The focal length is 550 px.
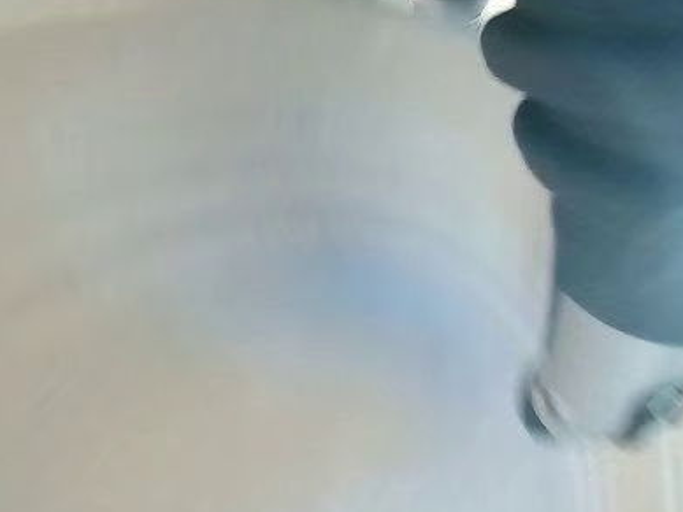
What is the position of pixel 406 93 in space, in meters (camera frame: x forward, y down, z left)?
(0.111, -0.033, -0.013)

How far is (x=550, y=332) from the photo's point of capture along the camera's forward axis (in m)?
0.088

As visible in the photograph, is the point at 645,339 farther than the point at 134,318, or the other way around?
the point at 134,318

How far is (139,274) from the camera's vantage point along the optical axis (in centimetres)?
11.1

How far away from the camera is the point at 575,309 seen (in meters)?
0.081

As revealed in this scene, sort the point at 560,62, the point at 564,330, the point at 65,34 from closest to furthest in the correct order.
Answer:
the point at 560,62 < the point at 564,330 < the point at 65,34

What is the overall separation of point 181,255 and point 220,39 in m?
0.044

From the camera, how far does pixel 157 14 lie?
112 mm

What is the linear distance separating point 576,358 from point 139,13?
0.340ft

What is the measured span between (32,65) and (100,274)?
4.2cm

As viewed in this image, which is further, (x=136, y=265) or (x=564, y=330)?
(x=136, y=265)

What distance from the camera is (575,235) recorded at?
7.2 centimetres

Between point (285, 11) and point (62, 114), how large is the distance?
4.8 centimetres

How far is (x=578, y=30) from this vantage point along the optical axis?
58 millimetres

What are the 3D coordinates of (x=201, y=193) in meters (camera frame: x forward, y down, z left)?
(0.114, -0.013, 0.028)

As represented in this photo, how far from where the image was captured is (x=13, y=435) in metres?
0.099

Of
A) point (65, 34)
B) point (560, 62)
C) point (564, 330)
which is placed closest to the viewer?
point (560, 62)

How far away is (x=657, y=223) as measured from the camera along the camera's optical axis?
6.4 centimetres

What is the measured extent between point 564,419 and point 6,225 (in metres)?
0.109

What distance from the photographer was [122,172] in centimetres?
11.2

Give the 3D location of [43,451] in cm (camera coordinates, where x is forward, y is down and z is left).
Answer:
(9.9, 3.4, 5.1)

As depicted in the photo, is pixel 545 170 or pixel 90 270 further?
pixel 90 270

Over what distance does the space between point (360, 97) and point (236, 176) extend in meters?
0.030
